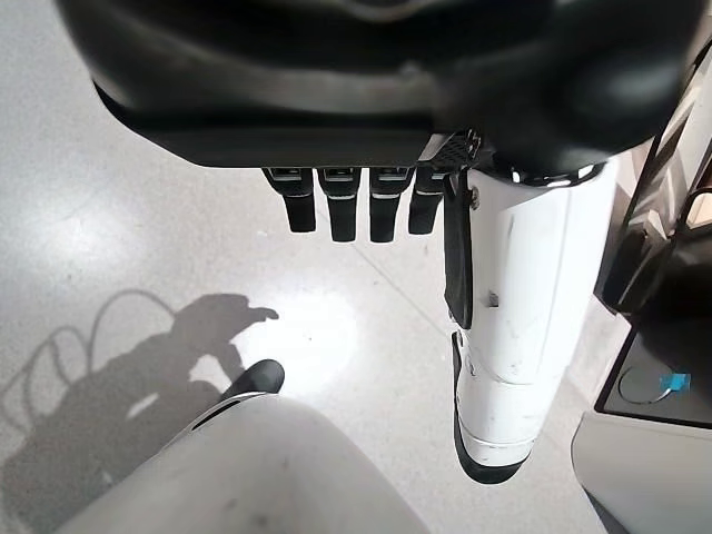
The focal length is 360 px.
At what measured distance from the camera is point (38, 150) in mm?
602

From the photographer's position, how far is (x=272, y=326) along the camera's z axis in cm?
66.4

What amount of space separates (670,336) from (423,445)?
630mm

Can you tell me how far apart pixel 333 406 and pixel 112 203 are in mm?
528

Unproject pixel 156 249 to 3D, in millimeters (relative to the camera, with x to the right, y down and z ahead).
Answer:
(-364, -22, 632)

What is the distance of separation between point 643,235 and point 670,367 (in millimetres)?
392

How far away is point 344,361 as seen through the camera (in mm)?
685

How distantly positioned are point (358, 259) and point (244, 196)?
240 millimetres

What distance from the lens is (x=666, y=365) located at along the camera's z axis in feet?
2.645

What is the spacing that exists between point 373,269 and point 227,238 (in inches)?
10.74

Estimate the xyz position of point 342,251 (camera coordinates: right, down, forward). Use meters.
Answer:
(-0.045, -0.020, 0.685)

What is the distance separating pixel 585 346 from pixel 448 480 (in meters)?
0.458

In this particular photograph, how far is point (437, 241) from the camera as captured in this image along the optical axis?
0.720 metres

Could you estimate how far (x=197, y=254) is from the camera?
25.37 inches

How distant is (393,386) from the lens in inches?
27.65

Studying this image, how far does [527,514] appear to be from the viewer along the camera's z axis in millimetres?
777

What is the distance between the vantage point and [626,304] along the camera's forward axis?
0.950 meters

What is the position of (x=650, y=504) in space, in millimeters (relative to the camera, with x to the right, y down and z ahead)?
(546, 464, 691)
